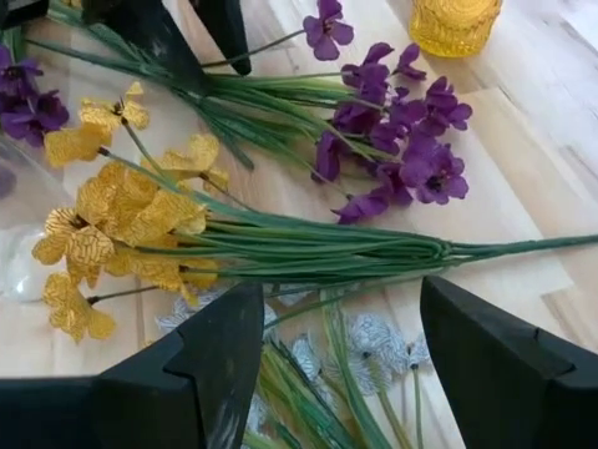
### Identify the one closer to the camera: pixel 69,100 or pixel 3,306.
pixel 3,306

### Identify the one closer to the camera: pixel 322,142 or pixel 289,299.
pixel 289,299

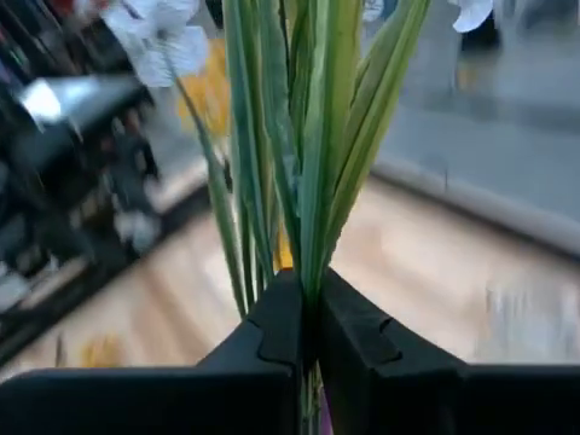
### Identify the one closer to the camera: pixel 196,308 or pixel 545,33.
pixel 196,308

### Identify the one closer to the camera: pixel 216,273 or pixel 567,143.
pixel 216,273

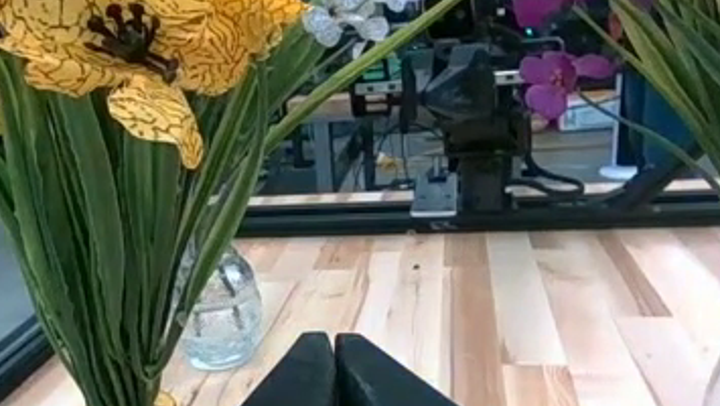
### Identify the one closer to the camera: pixel 337,352 or pixel 400,242.
pixel 337,352

### Identify the one closer to the camera: pixel 554,366 or pixel 433,285.
pixel 554,366

